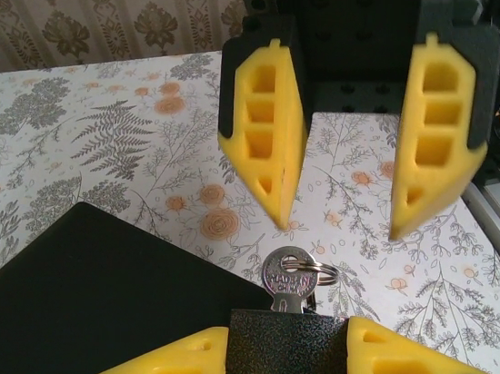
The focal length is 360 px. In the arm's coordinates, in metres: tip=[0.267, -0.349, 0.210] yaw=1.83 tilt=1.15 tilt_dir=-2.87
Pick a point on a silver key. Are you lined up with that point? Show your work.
Silver key: pixel (290, 288)
Going straight down, the gripper lands at: (283, 341)
Offset right in the picture ≈ 0.002 m
Offset up in the picture ≈ 0.013 m
Picture right, in the arm's axes = (cos(yaw), sin(yaw)) = (cos(1.83), sin(1.83)) = (-0.256, 0.967)
Picture up, in the arm's axes = (-sin(yaw), cos(yaw)) = (-0.967, -0.256)
Move = offset right × picture right + offset up × picture up = 0.002 × (-0.256, 0.967) + 0.013 × (-0.967, -0.256) = (-0.013, -0.001) m
Target = tip + move = (0.267, -0.349) + (-0.013, -0.001) = (0.254, -0.350) m
Distance to move = √((-0.013)² + (-0.001)²) = 0.013 m
Lined up (within 0.02 m)? 0.013 < 0.02, so yes
